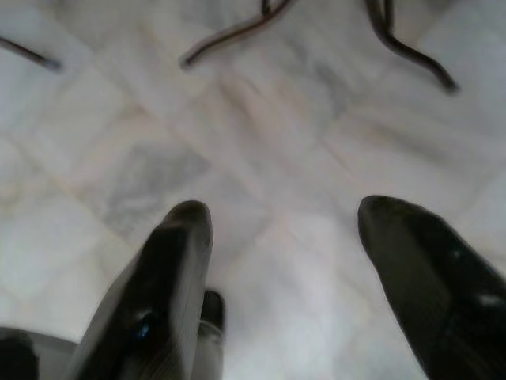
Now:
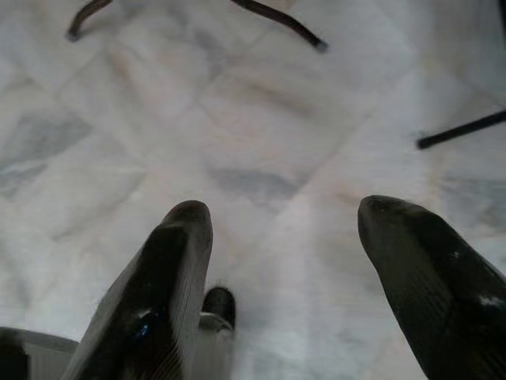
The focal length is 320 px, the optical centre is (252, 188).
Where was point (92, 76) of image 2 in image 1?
[207, 107]
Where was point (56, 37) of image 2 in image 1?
[169, 65]
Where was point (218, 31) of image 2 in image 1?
[339, 66]
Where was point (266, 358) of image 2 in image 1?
out of view
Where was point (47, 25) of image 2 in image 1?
[158, 52]
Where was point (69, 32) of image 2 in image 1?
[187, 61]
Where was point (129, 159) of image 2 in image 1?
[255, 201]
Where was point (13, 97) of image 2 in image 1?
[125, 126]
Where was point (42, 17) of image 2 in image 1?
[154, 44]
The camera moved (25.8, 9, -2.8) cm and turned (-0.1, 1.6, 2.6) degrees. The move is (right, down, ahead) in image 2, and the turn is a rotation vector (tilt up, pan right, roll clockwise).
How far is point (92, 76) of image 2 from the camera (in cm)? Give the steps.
Match in image 1: (207, 107)
Lens distortion: small
Without the rotation = (207, 107) rotated by (0.1, -1.6, -2.6) degrees = (194, 108)
Disparity in x = 194 - 92 = 102 px
Pixels from centre = 194 - 252 = -58 px
Depth = (focal length * move right - pixels from centre * move ahead) / disparity = (320 * 25.8 - (-58) * (-2.8)) / 102 = (8256 - 162.4) / 102 = 8093.6 / 102 = 79.3 cm
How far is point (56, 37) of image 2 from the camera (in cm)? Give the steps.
Match in image 1: (169, 65)
Lens distortion: small
Without the rotation = (169, 65) rotated by (0.1, -1.6, -2.6) degrees = (154, 68)
Disparity in x = 154 - 56 = 98 px
Pixels from centre = 154 - 252 = -98 px
Depth = (focal length * move right - pixels from centre * move ahead) / disparity = (320 * 25.8 - (-98) * (-2.8)) / 98 = (8256 - 274.4) / 98 = 7981.6 / 98 = 81.4 cm
